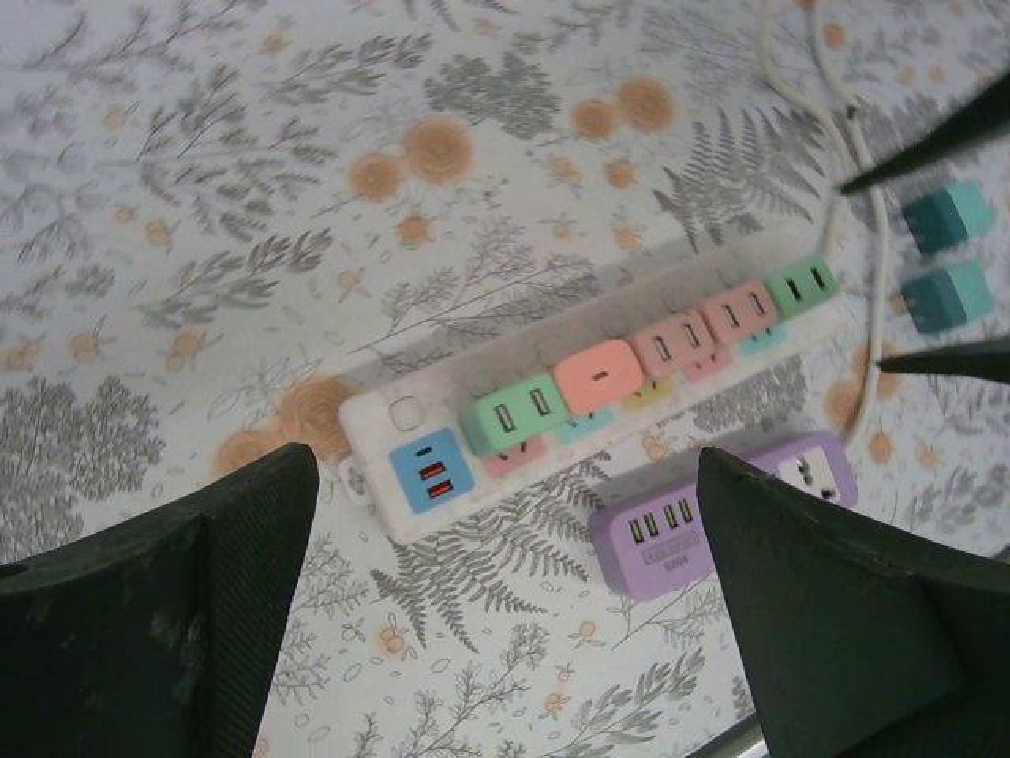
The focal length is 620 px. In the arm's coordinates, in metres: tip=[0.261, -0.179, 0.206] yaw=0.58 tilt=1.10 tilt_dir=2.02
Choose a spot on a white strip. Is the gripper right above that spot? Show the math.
White strip: at (382, 438)
Where the gripper would land: (427, 486)
Offset right in the image: about -0.022 m
Offset up in the image: about 0.023 m
Image right, in the arm's axes = (cos(yaw), sin(yaw)) = (cos(0.58), sin(0.58)) = (0.836, 0.548)
Image up, in the arm's axes = (-sin(yaw), cos(yaw)) = (-0.548, 0.836)
Move = offset right * image right + offset up * image up = -0.022 * (0.836, 0.548) + 0.023 * (-0.548, 0.836) = (-0.031, 0.007) m
New position = tip + move = (0.261, -0.179) + (-0.031, 0.007) = (0.230, -0.172) m
Length of the move = sqrt((-0.031)^2 + 0.007^2) = 0.032 m
Lined up (within 0.02 m)? 0.032 >= 0.02, so no
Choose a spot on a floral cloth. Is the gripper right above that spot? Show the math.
Floral cloth: at (191, 237)
Where the gripper would land: (427, 486)
Offset right in the image: about -0.128 m
Offset up in the image: about 0.130 m
Image right, in the arm's axes = (cos(yaw), sin(yaw)) = (cos(0.58), sin(0.58)) = (0.836, 0.548)
Image up, in the arm's axes = (-sin(yaw), cos(yaw)) = (-0.548, 0.836)
Move = offset right * image right + offset up * image up = -0.128 * (0.836, 0.548) + 0.130 * (-0.548, 0.836) = (-0.178, 0.039) m
New position = tip + move = (0.261, -0.179) + (-0.178, 0.039) = (0.083, -0.140) m
Length of the move = sqrt((-0.178)^2 + 0.039^2) = 0.182 m
Lined up (within 0.02 m)? 0.182 >= 0.02, so no
